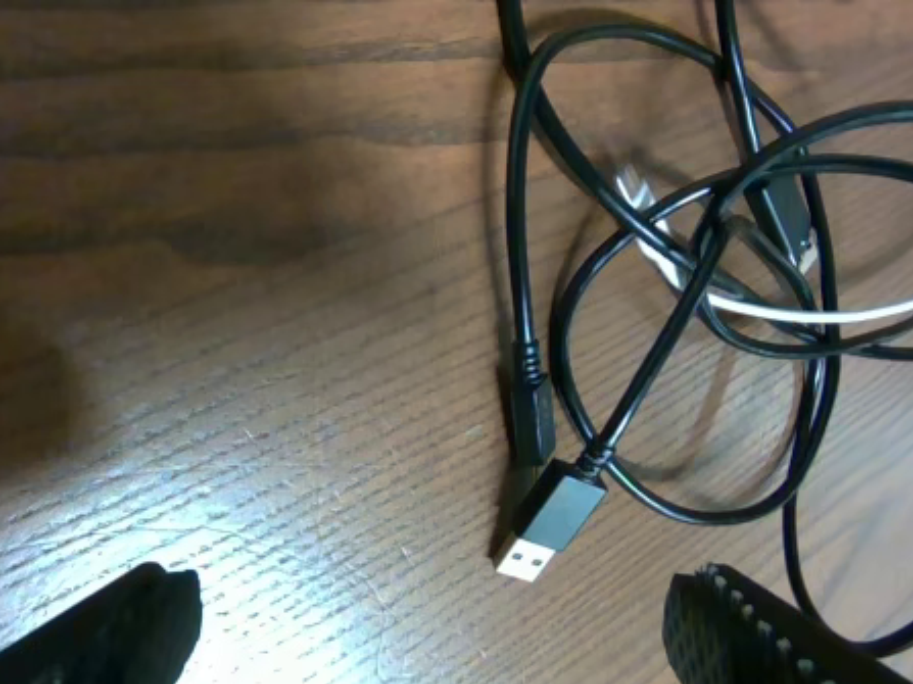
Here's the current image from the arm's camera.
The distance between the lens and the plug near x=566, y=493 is 7 inches.
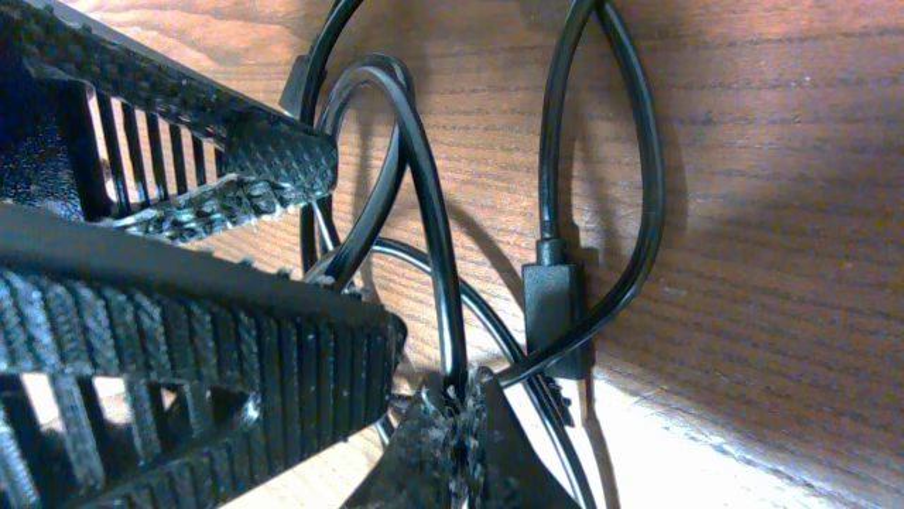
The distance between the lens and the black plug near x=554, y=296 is 4 inches.
